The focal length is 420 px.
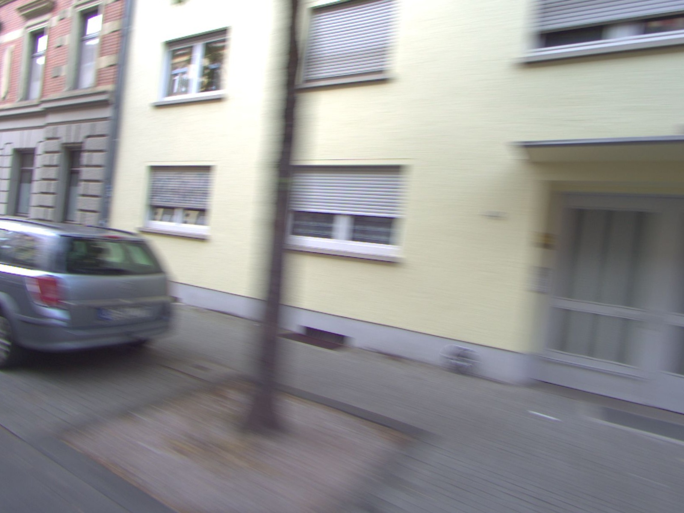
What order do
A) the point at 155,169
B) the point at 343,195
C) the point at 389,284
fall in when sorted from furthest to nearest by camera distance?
1. the point at 155,169
2. the point at 343,195
3. the point at 389,284

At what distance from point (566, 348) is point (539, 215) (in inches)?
70.6

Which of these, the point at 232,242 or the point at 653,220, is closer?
the point at 653,220

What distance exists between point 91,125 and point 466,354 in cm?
1052

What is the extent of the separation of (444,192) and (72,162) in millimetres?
10720

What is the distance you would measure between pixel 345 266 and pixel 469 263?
204 cm

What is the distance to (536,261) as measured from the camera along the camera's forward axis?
5697mm

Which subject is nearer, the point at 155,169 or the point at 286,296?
the point at 286,296

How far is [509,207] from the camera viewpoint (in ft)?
19.2

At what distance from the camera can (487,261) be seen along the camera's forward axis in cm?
597

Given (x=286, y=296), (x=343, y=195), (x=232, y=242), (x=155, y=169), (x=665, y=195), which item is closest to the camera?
(x=286, y=296)

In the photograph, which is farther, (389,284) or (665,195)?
(389,284)

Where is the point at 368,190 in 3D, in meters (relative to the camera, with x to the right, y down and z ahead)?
(0.43, -1.06, 7.04)

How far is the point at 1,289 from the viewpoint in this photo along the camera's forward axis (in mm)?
4092

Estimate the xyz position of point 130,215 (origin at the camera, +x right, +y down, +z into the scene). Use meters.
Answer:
(-5.07, -0.95, 10.04)

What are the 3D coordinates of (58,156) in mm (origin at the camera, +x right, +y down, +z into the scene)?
(-7809, -2656, 11528)

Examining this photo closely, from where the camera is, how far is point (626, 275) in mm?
5544

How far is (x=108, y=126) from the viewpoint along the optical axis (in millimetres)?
10503

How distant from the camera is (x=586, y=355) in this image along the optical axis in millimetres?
5690

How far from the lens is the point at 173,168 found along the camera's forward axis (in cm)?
954

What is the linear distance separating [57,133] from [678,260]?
13.9 meters

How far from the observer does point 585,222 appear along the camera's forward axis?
19.0ft

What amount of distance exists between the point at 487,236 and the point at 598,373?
2.24 m
